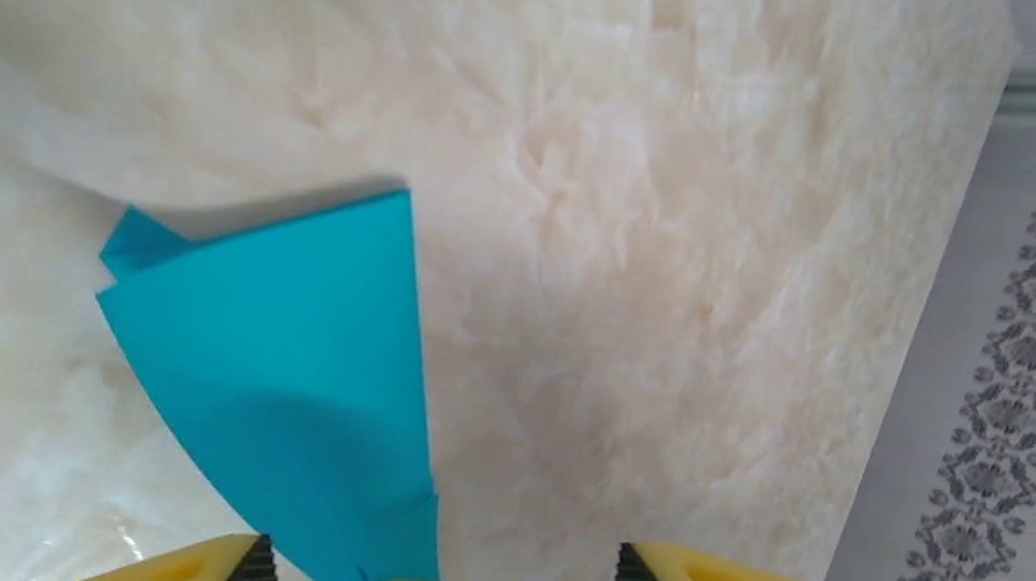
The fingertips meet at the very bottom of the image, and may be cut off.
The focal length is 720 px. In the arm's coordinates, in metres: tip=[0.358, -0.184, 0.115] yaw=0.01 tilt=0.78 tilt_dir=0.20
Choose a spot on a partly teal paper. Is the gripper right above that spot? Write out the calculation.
Partly teal paper: at (267, 340)
Where the gripper would land: (142, 364)
Offset right in the image ≈ 0.031 m
Offset up in the image ≈ -0.001 m
Image right, in the arm's axes = (cos(yaw), sin(yaw)) = (cos(0.01), sin(0.01)) = (1.000, 0.010)
Image up, in the arm's axes = (-sin(yaw), cos(yaw)) = (-0.010, 1.000)
Move = offset right × image right + offset up × image up = 0.031 × (1.000, 0.010) + (-0.001) × (-0.010, 1.000) = (0.031, -0.001) m
Goal = tip + move = (0.358, -0.184) + (0.031, -0.001) = (0.389, -0.185) m
Length of the move = √(0.031² + (-0.001)²) = 0.031 m
Lined up (within 0.02 m)? 0.031 ≥ 0.02, so no
